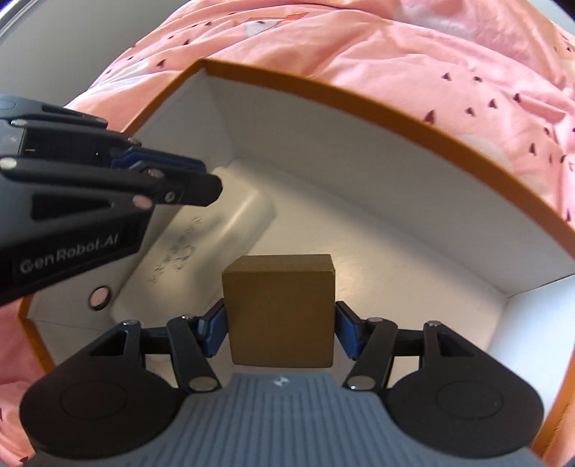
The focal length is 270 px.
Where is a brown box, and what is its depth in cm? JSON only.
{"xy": [280, 309], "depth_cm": 12.0}
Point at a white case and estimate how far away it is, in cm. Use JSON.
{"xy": [219, 235], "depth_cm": 20.6}
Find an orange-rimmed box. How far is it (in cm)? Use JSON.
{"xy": [359, 104], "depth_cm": 12.4}
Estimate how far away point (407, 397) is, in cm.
4.8
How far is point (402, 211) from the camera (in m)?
0.186
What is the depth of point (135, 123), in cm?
14.1
